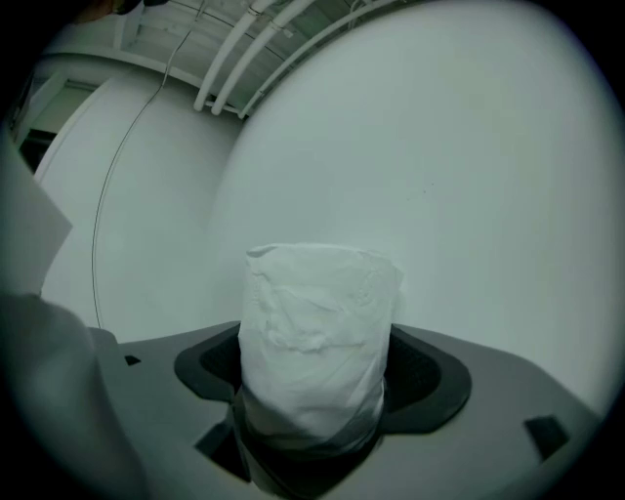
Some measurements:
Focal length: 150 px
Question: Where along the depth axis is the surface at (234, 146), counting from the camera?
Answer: 37.7in.

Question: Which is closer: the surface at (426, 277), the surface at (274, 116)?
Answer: The surface at (426, 277) is closer to the camera.

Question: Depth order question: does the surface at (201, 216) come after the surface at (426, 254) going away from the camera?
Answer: yes

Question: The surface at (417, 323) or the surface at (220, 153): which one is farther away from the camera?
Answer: The surface at (220, 153).

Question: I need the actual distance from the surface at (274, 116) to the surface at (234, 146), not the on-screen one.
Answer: Estimated: 29.2in.

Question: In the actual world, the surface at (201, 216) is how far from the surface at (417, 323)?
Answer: 47.2in

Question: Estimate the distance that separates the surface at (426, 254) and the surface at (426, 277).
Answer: approx 0.7in

